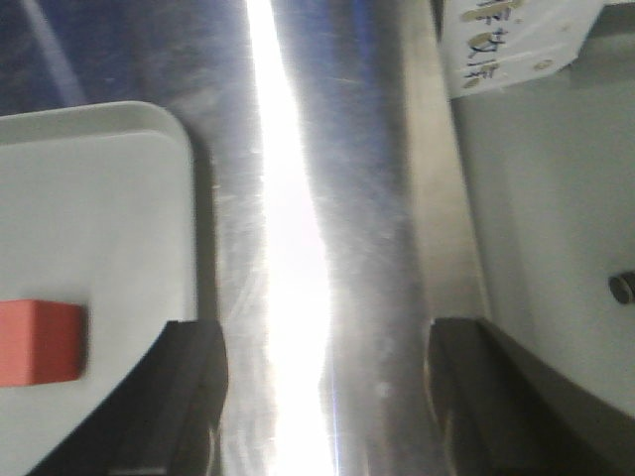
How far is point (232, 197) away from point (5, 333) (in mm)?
114

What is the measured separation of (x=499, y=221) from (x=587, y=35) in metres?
0.457

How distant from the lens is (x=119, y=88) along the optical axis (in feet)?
0.916

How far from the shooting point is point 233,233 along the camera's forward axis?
24.7cm

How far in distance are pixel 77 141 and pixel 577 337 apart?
38.85 inches

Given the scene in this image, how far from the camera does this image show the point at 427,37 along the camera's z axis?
0.258m

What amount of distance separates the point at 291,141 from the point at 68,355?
14.7 cm

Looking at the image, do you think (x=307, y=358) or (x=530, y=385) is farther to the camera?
(x=307, y=358)

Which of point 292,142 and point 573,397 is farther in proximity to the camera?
point 292,142

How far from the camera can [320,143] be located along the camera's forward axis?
0.828 feet

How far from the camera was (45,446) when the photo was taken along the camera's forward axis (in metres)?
0.234

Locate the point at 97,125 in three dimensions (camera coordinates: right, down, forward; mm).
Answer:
(-116, -51, 261)

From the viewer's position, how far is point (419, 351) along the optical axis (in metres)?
0.220

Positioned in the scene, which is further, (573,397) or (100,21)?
(100,21)

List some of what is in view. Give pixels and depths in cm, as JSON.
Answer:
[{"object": "white label", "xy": [516, 41], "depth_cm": 98.1}, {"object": "red block", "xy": [39, 342], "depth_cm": 21.1}]

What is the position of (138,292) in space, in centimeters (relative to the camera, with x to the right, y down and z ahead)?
(-8.8, 3.5, 24.3)

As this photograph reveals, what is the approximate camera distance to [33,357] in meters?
0.207

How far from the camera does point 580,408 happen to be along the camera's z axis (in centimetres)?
7.6
